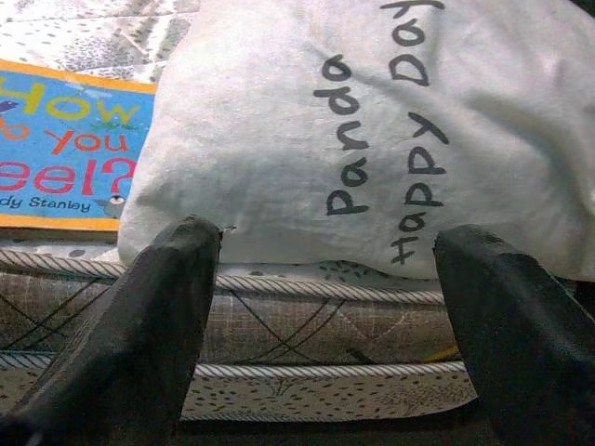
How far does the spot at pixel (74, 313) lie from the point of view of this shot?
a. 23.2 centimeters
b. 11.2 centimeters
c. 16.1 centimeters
a
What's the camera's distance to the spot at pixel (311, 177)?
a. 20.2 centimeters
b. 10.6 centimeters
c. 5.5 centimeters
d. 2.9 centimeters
a
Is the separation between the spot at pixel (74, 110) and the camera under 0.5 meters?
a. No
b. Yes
b
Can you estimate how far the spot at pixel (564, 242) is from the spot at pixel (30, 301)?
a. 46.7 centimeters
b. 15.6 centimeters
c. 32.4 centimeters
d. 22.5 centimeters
c
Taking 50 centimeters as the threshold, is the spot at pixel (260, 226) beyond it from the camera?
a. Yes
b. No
b
